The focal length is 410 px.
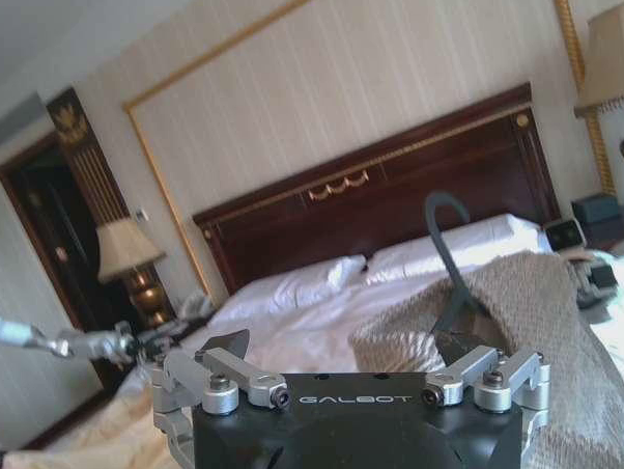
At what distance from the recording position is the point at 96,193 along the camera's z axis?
9.547 feet

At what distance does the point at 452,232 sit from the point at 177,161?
170.4cm

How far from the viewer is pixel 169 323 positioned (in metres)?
2.602

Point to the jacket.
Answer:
(527,322)

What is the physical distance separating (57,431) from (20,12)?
290.4 centimetres

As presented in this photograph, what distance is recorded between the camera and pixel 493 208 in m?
1.892

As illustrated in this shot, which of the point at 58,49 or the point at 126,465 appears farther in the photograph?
the point at 58,49

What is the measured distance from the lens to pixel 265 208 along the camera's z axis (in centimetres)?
235.7

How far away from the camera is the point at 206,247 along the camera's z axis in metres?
2.670

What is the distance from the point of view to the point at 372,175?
2072mm

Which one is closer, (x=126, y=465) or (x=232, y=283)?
(x=126, y=465)

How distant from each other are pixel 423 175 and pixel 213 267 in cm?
147.7

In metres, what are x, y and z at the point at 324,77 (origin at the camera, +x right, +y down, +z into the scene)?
(0.067, -0.798, 2.089)

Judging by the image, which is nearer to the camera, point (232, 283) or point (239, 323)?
point (239, 323)

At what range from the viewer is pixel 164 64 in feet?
7.972

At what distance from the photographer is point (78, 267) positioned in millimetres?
3503

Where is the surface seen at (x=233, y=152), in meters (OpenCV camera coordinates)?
(-0.456, -0.481, 2.406)

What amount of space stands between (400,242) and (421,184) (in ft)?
1.044
